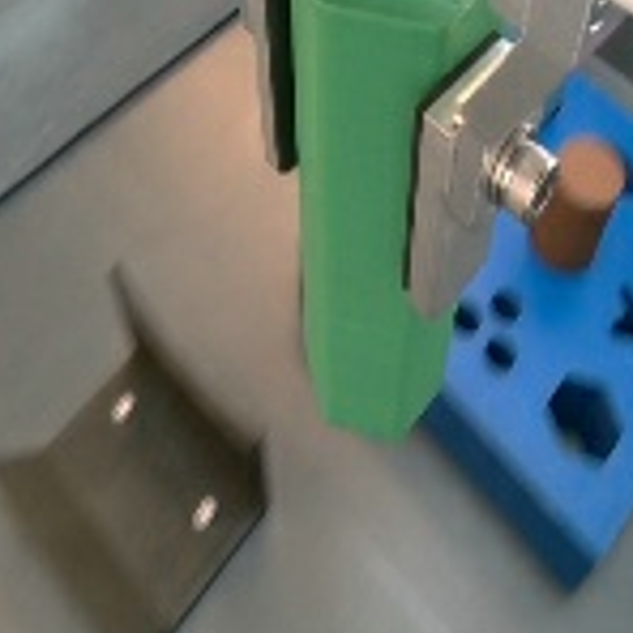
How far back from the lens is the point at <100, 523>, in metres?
0.391m

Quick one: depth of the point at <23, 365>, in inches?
17.4in

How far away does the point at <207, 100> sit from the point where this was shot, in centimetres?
54.5cm

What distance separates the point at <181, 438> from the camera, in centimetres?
41.4cm

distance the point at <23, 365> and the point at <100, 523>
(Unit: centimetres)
10.7cm

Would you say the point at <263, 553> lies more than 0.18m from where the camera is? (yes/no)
yes

